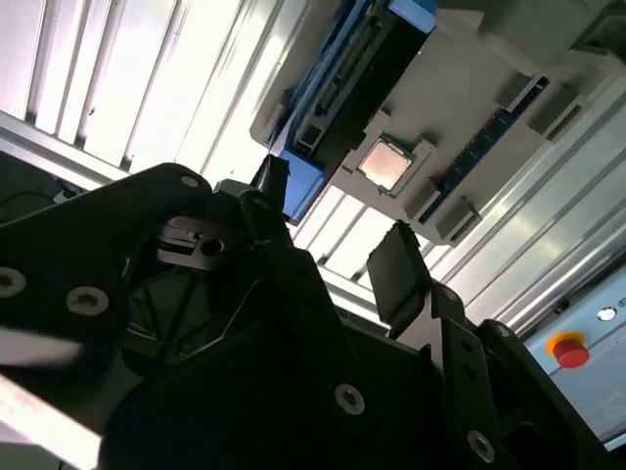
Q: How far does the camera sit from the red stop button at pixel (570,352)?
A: 14.8 in
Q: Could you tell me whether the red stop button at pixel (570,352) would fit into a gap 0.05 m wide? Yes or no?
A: yes
